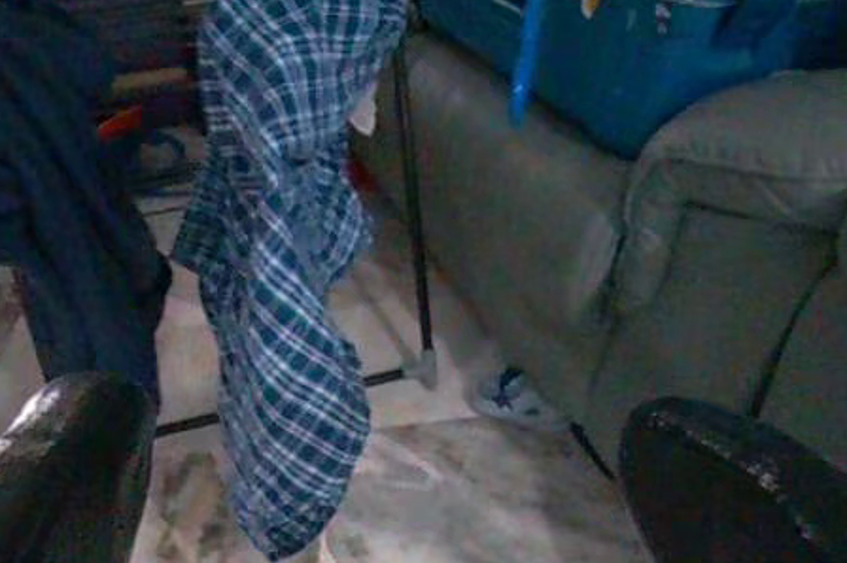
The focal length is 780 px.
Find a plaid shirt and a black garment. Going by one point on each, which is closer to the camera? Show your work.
Plaid shirt: pixel (307, 19), depth ≈ 49.4 cm
Black garment: pixel (0, 87), depth ≈ 43.7 cm
Comparison: 43.7 < 49.4
Answer: black garment
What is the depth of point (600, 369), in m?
0.98
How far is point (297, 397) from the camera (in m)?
0.57
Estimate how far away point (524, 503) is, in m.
1.05
